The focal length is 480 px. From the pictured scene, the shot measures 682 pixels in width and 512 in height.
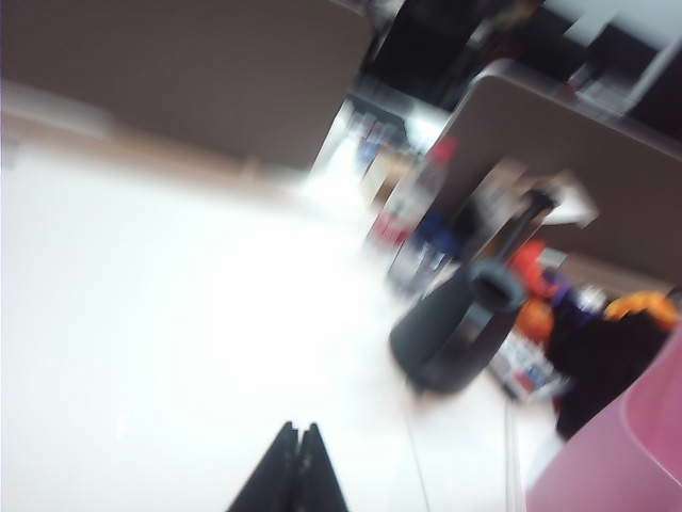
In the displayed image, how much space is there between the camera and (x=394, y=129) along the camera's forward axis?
1.365 meters

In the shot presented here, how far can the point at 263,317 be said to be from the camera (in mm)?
644

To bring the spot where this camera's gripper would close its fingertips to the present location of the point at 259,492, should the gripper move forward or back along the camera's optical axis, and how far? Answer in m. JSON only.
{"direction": "back", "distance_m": 0.018}

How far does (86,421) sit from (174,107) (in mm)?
498

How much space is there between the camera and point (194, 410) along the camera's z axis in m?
0.500

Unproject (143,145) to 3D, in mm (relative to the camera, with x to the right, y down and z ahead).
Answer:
(-334, -178, 797)

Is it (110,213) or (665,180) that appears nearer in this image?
(110,213)

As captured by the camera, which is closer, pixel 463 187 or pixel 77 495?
pixel 77 495

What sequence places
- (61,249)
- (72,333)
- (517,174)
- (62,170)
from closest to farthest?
(72,333), (61,249), (62,170), (517,174)

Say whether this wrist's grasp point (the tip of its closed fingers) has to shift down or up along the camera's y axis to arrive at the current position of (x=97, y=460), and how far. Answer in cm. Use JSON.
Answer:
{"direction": "down", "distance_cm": 14.2}

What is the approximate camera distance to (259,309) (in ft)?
2.133

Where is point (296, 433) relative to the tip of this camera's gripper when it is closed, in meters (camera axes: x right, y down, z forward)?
(-0.045, 0.154, 0.422)

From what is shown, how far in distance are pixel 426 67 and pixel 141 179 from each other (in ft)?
7.097

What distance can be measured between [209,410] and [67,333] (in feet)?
0.545

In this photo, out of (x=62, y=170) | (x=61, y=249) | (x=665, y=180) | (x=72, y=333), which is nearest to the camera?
(x=72, y=333)

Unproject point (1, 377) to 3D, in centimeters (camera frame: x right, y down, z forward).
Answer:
(-31.4, 11.1, 44.1)

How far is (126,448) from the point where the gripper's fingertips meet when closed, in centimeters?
42.0

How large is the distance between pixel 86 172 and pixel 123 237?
14.6 cm

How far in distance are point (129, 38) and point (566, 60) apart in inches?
99.75

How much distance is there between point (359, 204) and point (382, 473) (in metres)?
0.581

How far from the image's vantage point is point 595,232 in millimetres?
1063

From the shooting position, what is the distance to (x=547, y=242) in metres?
1.065

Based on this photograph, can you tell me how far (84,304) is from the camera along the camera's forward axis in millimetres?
539

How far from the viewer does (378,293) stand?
2.619ft

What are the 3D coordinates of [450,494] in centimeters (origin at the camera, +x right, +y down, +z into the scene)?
(11.9, 27.8, 56.4)

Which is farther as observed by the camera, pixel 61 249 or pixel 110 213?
pixel 110 213

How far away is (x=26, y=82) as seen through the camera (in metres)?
0.705
